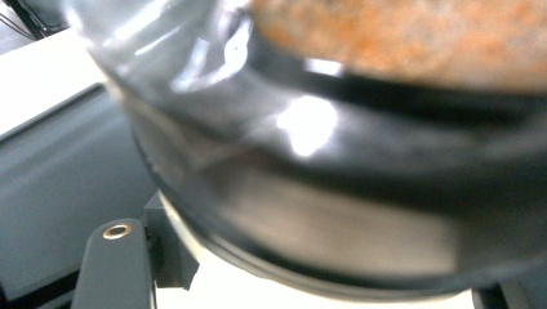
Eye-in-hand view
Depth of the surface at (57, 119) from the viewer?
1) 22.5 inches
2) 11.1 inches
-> 2) 11.1 inches
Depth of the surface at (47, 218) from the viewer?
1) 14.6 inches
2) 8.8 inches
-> 2) 8.8 inches
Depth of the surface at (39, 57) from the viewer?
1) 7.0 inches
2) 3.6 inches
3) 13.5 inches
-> 3) 13.5 inches
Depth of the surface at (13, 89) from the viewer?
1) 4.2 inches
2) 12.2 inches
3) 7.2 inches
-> 2) 12.2 inches
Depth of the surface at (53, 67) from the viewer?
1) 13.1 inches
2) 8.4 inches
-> 1) 13.1 inches
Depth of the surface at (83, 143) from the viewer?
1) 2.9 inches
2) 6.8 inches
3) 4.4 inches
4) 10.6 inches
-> 4) 10.6 inches
